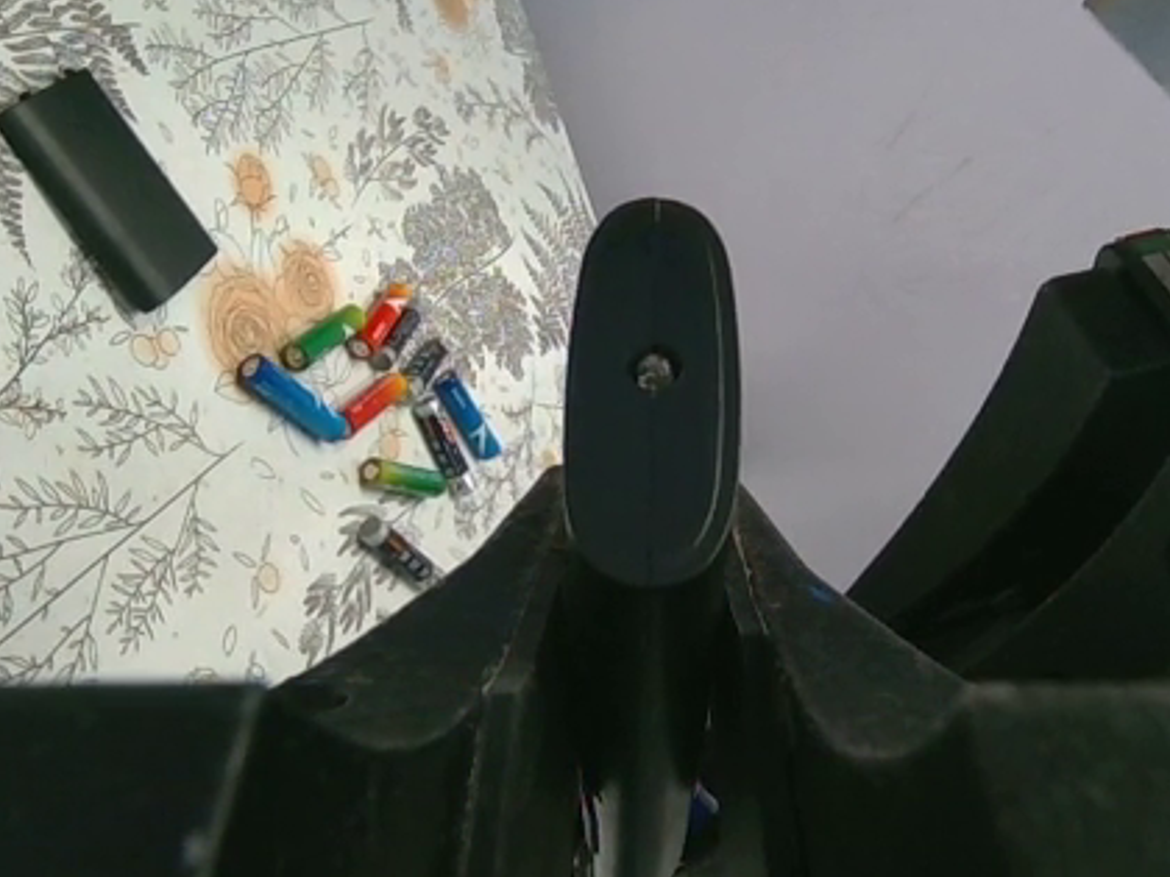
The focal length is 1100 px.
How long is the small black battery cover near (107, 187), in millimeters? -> around 60 millimeters
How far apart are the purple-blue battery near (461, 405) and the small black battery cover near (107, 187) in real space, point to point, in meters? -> around 0.184 meters
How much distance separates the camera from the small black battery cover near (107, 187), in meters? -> around 0.292 meters
